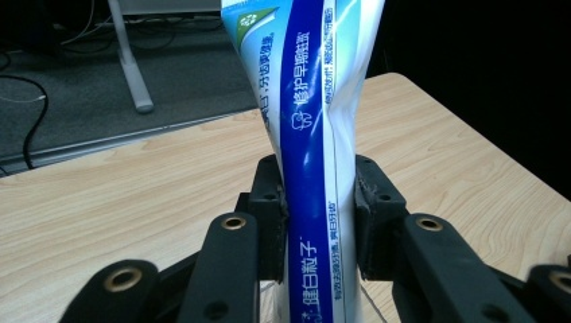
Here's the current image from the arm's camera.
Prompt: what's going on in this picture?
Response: a black gripper is holding a blue and white toothpaste tube upright over a light wood table, with a dark grey floor and some cables behind it.

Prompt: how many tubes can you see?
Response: there's just one tube in view.

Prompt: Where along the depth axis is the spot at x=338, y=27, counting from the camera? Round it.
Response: 3 inches

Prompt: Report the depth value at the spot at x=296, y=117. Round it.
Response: 3 inches

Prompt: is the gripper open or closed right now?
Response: closed around an item

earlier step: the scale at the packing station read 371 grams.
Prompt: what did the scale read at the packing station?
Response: 371 grams

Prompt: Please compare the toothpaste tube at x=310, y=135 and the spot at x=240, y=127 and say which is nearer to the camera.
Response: the toothpaste tube at x=310, y=135

